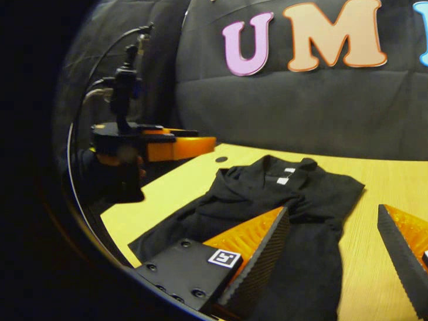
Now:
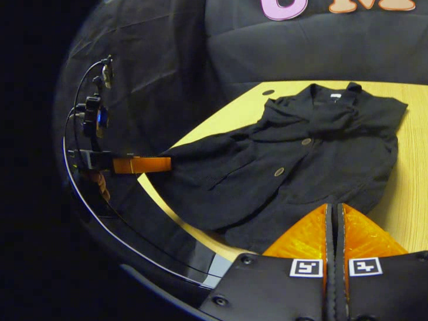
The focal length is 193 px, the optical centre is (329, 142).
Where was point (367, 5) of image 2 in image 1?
[331, 61]
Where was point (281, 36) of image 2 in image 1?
[241, 94]
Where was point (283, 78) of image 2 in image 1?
[242, 143]
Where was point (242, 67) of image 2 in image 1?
[204, 125]
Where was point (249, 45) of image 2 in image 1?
[212, 101]
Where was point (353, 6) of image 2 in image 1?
[314, 62]
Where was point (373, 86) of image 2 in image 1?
[332, 162]
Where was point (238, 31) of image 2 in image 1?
[204, 84]
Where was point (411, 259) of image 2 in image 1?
on the gripper
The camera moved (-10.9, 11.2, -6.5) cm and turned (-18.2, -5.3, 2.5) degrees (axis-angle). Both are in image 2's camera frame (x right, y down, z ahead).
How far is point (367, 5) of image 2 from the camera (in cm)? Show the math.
Match in image 1: (331, 61)
Lens distortion: too large to triangulate
Depth ≈ 57.0 cm
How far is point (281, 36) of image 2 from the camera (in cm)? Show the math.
Match in image 1: (241, 94)
Lens distortion: too large to triangulate
Depth ≈ 75.5 cm
